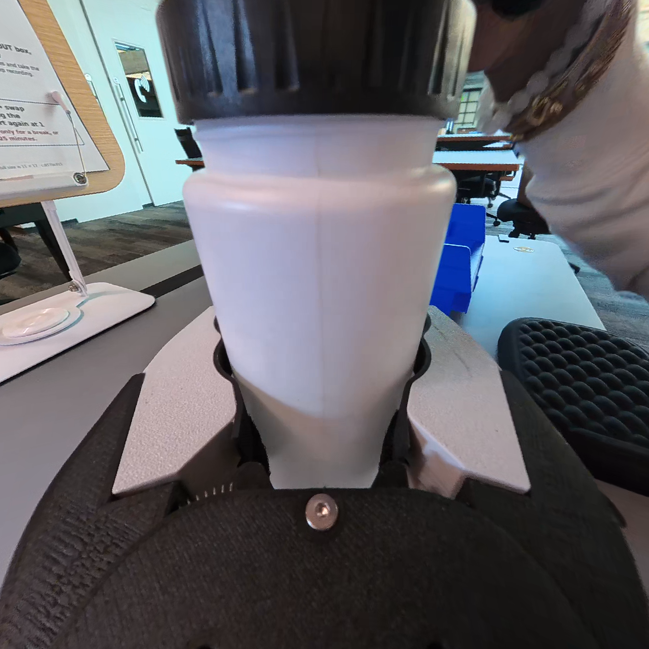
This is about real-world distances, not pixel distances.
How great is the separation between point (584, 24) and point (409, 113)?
0.694 ft

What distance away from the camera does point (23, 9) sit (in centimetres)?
28.1

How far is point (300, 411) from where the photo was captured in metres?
0.079

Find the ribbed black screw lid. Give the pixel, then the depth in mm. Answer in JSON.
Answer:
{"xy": [312, 59], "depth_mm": 40}

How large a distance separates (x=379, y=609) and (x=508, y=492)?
1.36 inches

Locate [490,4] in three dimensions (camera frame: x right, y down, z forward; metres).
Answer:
(0.073, -0.142, 0.121)

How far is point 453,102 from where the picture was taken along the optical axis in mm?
50

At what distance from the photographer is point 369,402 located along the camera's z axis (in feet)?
0.262

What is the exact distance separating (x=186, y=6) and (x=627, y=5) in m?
0.241

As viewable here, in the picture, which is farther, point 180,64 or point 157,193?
point 157,193

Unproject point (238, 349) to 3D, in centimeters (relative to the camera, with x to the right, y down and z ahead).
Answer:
(-2.4, 0.7, 7.7)

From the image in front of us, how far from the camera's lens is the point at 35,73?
28.9 cm

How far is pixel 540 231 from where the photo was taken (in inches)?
68.92

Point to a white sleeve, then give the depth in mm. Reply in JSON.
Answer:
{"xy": [590, 168], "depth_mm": 190}

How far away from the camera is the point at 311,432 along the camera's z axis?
0.083 meters

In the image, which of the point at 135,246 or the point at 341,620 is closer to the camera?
the point at 341,620

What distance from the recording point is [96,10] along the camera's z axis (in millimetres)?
3328

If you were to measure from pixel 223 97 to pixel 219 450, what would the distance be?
0.071 meters

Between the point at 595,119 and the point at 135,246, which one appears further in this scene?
the point at 135,246
